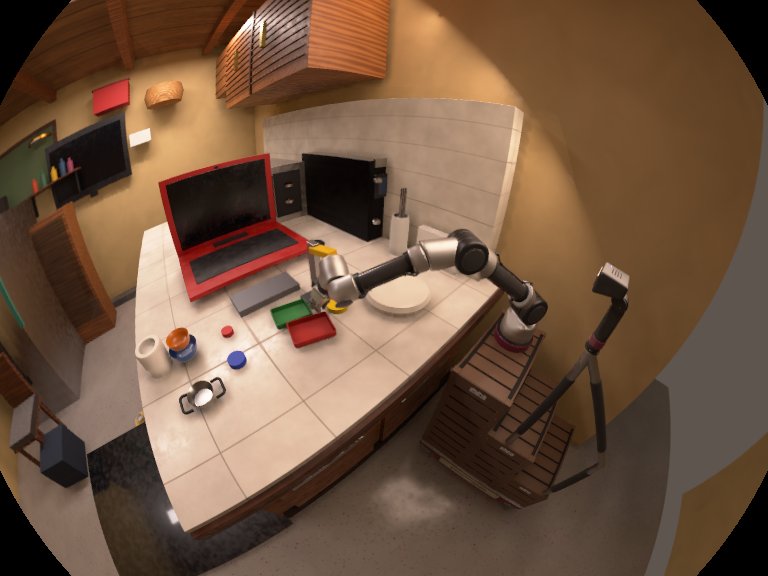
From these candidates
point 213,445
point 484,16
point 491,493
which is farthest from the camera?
point 491,493

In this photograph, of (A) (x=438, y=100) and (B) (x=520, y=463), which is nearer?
(B) (x=520, y=463)

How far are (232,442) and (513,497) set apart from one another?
135.1 cm

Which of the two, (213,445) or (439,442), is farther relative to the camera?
(439,442)

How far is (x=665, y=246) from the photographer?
24.13 inches

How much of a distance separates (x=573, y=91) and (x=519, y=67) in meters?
0.277

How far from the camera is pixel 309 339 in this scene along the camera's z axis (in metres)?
0.839

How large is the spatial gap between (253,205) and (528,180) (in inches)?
62.53

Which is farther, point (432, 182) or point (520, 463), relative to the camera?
point (432, 182)

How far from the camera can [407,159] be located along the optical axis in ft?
4.021

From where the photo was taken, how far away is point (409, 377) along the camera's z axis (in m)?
0.778

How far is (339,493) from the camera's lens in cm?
110.8

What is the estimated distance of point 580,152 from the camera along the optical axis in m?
0.772

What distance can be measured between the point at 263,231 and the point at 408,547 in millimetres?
2050

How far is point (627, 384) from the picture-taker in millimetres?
905

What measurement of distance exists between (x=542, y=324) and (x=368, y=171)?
1.282 metres

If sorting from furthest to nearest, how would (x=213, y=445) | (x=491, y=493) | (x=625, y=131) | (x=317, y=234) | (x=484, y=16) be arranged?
(x=317, y=234)
(x=491, y=493)
(x=484, y=16)
(x=625, y=131)
(x=213, y=445)

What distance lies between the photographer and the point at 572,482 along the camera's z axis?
2.031ft

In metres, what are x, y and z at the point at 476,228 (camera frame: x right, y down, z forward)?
(0.433, -0.279, 1.125)

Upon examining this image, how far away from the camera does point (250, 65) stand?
1.216 m

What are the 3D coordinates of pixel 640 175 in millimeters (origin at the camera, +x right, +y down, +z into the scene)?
(1069, -469, 604)

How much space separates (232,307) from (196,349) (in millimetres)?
280

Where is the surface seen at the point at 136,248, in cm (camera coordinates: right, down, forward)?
(-323.0, -51.6, 220.2)
